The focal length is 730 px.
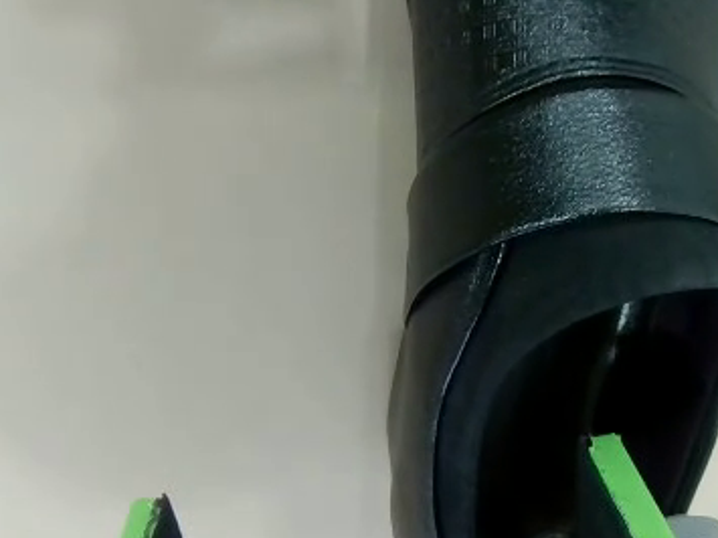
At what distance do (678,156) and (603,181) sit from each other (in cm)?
1.6

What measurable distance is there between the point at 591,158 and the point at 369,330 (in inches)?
4.45

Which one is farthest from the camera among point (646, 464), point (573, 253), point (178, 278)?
point (178, 278)

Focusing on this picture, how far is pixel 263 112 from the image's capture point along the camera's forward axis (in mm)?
187

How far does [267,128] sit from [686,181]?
0.11 metres

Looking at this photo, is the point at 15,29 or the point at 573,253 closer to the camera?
the point at 573,253

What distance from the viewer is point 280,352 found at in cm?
21.5

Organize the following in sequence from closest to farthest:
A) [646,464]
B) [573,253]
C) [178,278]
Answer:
[573,253] < [646,464] < [178,278]

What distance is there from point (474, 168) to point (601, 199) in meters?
0.02

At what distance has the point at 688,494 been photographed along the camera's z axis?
0.16 meters

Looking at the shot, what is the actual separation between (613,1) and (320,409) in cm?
15.0

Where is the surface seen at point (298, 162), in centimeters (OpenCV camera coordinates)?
(-1.6, -2.8, 19.3)

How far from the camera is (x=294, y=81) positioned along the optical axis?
0.18 meters

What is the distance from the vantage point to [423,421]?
0.435ft

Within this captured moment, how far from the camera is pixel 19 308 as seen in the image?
0.657 ft

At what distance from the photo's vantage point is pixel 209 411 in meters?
0.22

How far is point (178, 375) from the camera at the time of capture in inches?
8.45

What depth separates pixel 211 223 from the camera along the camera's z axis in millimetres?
197

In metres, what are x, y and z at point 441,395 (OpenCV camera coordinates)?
(0.015, 0.023, 0.129)

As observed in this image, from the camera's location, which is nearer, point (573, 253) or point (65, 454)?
point (573, 253)

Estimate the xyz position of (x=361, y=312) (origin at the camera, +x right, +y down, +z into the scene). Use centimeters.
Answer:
(0.1, 1.3, 21.3)

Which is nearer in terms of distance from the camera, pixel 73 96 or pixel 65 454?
pixel 73 96

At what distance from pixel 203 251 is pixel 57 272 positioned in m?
0.04
